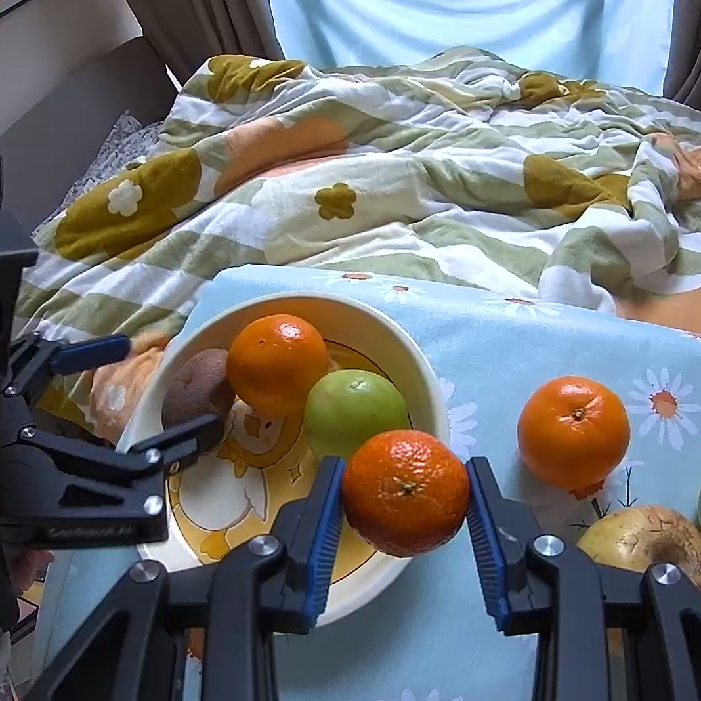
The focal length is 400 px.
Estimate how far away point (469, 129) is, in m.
0.64
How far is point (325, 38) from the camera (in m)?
1.04
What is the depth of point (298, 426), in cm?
23.5
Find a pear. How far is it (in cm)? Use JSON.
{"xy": [644, 541], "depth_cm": 13.1}
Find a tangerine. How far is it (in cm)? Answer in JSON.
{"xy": [405, 490], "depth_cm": 9.6}
